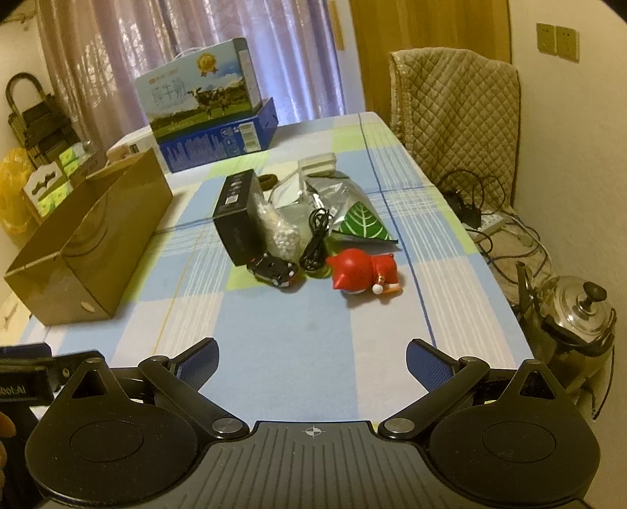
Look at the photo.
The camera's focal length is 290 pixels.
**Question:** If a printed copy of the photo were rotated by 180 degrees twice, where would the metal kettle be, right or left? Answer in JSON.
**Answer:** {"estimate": "right"}

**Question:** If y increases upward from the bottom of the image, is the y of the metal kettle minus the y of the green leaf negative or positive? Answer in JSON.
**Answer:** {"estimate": "negative"}

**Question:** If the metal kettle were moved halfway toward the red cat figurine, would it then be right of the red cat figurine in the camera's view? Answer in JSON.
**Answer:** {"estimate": "yes"}

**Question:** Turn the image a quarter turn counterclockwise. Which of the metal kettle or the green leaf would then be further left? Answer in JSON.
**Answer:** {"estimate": "the green leaf"}

